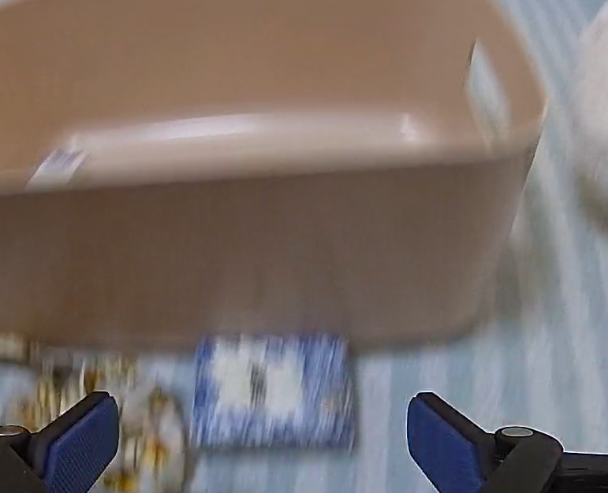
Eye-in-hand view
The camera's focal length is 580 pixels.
Let me know the depth of the surface at (456, 193). In millimetres, please. A rough figure will do.
About 186 millimetres from the camera.
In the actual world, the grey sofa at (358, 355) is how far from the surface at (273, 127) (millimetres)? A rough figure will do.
The camera can't see the grey sofa from here.
Give a pixel on the tan plastic bin, and its distance along the optical axis in millimetres.
(196, 258), 205 millimetres
Find a blue-and-white packet. Give the pixel, then the depth in millimetres.
(275, 400), 227 millimetres
